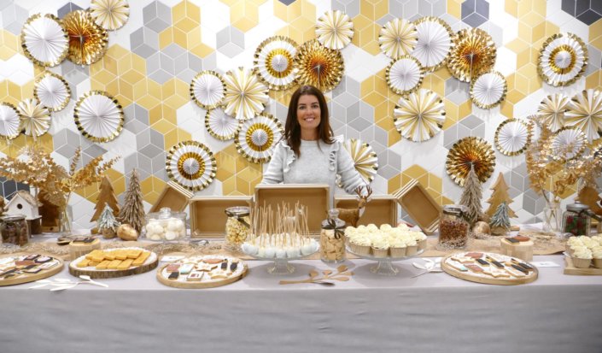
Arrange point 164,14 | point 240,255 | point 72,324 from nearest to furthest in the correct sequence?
point 72,324
point 240,255
point 164,14

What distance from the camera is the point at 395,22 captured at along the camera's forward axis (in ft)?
11.7

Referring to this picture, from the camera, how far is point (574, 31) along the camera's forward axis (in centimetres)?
367

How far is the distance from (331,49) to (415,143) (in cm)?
116

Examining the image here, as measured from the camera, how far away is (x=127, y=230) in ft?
6.79

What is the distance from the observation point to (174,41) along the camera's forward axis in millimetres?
3578

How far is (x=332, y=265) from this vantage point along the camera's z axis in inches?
66.7

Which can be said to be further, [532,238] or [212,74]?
[212,74]

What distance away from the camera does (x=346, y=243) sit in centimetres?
164

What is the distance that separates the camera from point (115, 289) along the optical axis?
57.5 inches

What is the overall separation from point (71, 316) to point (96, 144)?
2562 mm

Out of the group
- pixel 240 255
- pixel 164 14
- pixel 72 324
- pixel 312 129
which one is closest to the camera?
pixel 72 324

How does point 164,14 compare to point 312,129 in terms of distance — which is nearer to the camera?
point 312,129

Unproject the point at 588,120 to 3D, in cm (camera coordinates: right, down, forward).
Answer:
(271, -53, 375)

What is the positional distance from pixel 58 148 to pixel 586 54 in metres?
4.93

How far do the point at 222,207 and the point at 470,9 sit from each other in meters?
2.96

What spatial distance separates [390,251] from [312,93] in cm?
141

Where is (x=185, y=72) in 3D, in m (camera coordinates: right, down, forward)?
(-1.04, -0.94, 3.61)

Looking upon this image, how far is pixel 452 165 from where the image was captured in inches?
148

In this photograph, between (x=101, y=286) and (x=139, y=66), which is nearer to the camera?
(x=101, y=286)

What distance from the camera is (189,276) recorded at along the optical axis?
1.52 metres

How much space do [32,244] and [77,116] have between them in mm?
1932

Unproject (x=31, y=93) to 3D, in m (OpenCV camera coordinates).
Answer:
(-2.45, -0.75, 3.62)
